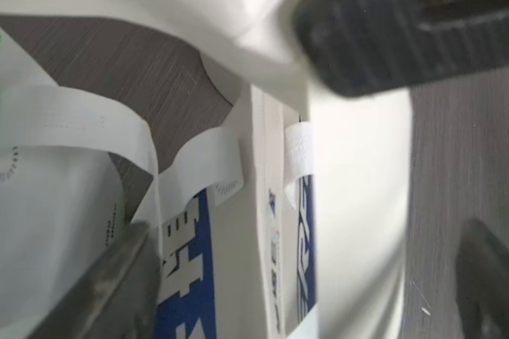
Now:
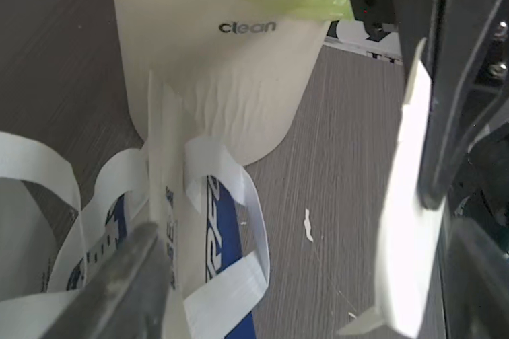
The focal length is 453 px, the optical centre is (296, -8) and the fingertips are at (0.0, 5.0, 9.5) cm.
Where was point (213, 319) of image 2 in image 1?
out of view
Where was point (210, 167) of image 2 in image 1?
[311, 164]
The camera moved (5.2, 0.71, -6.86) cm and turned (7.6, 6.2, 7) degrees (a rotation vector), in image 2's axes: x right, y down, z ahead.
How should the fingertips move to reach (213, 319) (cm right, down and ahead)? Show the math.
Same point in image 1: out of view, so can't triangulate
Depth by eye ~ 23.4 cm
Right of the camera ~ -4.3 cm
Down from the camera ~ 15.9 cm
From the fingertips = (right, down, depth) - fingertips = (-4.3, 15.9, 23.4) - (0.0, 5.0, 9.5) = (-4.3, 10.9, 13.9) cm
Is that point where the fingertips would close? no
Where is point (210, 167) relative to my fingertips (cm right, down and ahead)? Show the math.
Same point in image 1: (311, 164)
Lens distortion: small
With the camera's turn undone = (311, 164) rotated by (-7.6, -6.2, -7) degrees = (287, 236)
Parallax in x = 287 - 210 = 77 px
Pixels from centre = 287 - 296 = -9 px
Depth = (focal length * move right - pixels from centre * move ahead) / parallax = (453 * 5.2 - (-9) * (-6.86)) / 77 = (2355.6 - 61.74) / 77 = 2293.86 / 77 = 29.8 cm
Right of the camera ~ -5.7 cm
Down from the camera ~ 10.8 cm
From the fingertips = (right, down, depth) - fingertips = (-5.7, 10.8, 29.8) - (0.0, 5.0, 9.5) = (-5.7, 5.8, 20.3) cm
Is that point where the fingertips would close? no
